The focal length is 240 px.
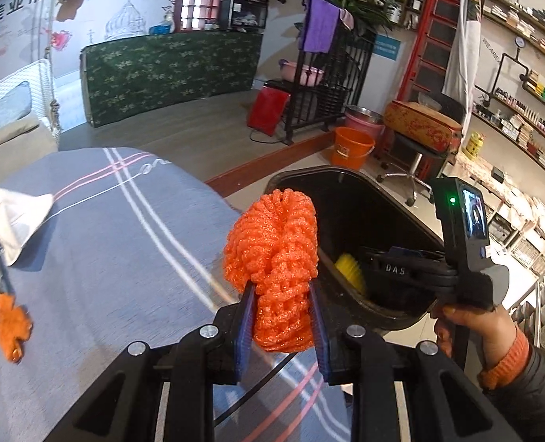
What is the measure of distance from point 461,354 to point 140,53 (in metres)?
2.372

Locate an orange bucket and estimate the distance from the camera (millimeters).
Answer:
(354, 147), 1487 millimeters

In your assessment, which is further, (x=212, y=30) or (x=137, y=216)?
(x=212, y=30)

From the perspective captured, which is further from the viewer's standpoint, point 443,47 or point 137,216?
point 443,47

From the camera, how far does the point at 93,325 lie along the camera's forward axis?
128 mm

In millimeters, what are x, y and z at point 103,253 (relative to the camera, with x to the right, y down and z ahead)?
(-154, 29, 180)

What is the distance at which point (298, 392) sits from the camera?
4.76 inches

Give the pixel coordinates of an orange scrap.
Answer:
[12,323]

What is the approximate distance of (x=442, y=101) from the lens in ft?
4.211

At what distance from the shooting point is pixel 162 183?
26.3 cm

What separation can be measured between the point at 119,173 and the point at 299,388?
0.312 meters

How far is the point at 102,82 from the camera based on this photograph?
135.2 centimetres

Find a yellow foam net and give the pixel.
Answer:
[350, 269]

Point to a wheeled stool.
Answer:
[413, 153]

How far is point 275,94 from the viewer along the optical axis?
4.804ft

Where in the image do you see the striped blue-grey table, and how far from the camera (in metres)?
[105,236], 0.196 metres

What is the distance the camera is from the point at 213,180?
1153 mm

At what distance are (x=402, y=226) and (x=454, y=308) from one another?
0.231m

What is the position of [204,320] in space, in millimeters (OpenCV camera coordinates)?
(-45, 65, 146)

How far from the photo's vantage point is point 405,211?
0.354 m

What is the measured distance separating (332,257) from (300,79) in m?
1.136

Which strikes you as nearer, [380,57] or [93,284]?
[93,284]

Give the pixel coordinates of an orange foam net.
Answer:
[275,244]
